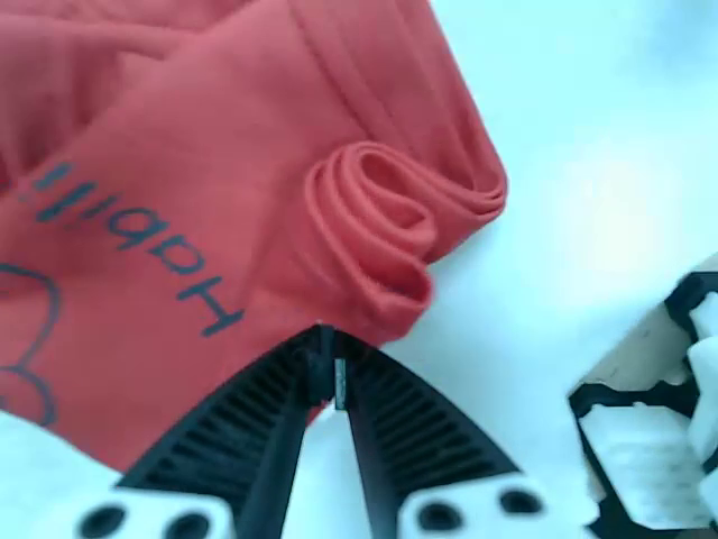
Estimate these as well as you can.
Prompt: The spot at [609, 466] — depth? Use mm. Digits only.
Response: 190

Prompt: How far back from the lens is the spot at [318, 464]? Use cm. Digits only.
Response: 21.1

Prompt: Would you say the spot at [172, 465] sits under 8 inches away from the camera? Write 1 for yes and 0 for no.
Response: 1

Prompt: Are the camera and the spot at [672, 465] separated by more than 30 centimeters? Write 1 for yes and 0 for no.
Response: 0

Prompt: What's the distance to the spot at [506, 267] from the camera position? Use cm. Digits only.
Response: 16.8

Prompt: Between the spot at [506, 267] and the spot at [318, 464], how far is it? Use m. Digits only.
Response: 0.113

